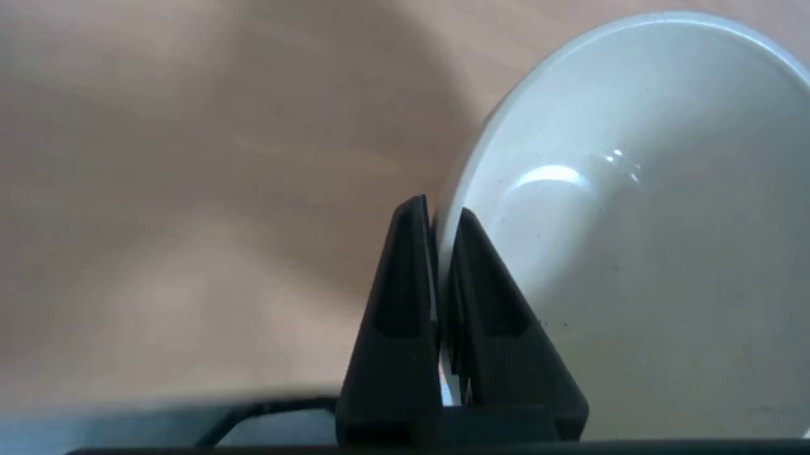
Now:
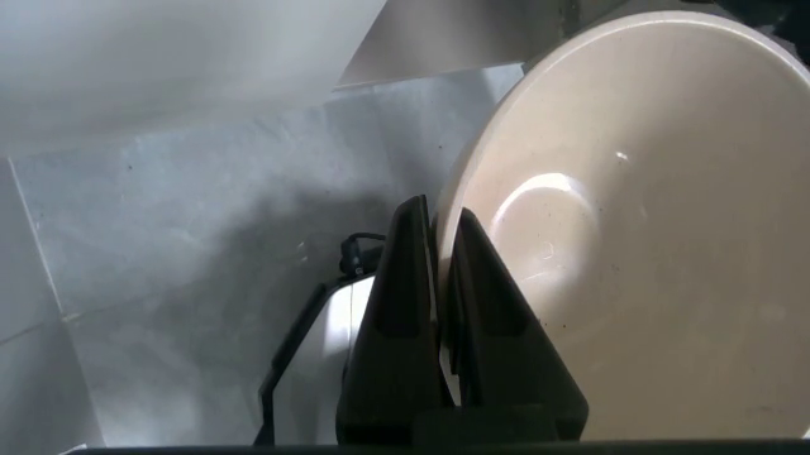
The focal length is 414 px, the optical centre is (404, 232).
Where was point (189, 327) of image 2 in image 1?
out of view
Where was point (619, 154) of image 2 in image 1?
moved
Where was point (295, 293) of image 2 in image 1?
out of view
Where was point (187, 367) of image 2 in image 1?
out of view
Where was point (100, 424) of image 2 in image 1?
out of view
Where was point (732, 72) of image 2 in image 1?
moved
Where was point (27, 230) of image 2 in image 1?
out of view
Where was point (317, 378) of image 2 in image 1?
out of view
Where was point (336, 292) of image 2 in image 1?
out of view
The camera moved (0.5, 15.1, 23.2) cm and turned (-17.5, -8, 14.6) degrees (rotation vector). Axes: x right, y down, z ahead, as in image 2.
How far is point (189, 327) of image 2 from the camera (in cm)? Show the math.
Same point in image 1: out of view, so can't triangulate
Depth ≈ 67.1 cm
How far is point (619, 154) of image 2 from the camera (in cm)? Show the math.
Same point in image 1: it moved, so can't triangulate
Depth ≈ 15.5 cm
